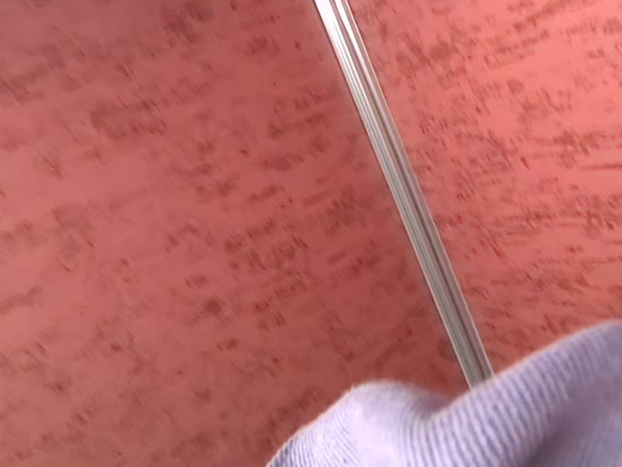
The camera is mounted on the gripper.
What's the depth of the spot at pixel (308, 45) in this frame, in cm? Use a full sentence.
The z-distance from the camera to the spot at pixel (308, 45) is 86.3 cm.
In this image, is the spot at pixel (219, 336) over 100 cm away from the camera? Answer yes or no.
No
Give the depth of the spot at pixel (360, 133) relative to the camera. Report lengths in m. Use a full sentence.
In this image, the depth of the spot at pixel (360, 133) is roughly 0.894 m.
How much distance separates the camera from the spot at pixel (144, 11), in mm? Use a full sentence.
The distance between the lens and the spot at pixel (144, 11) is 777 mm.
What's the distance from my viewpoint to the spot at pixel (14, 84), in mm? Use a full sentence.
The range from the camera to the spot at pixel (14, 84) is 725 mm.
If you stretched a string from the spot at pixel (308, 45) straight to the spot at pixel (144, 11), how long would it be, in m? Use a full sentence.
The segment joining the spot at pixel (308, 45) and the spot at pixel (144, 11) has a length of 0.227 m.
